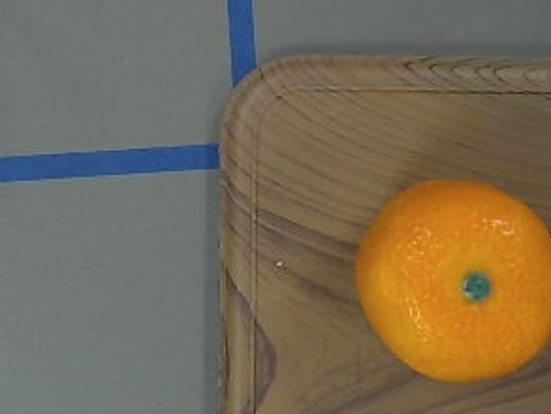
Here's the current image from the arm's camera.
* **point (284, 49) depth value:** 34.7 centimetres.
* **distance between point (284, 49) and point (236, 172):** 5.4 centimetres.
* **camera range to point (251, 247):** 34.1 centimetres.
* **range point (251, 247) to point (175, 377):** 6.1 centimetres.
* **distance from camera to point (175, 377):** 35.4 centimetres.
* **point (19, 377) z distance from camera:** 35.4 centimetres.
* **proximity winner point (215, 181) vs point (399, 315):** Point (399, 315).
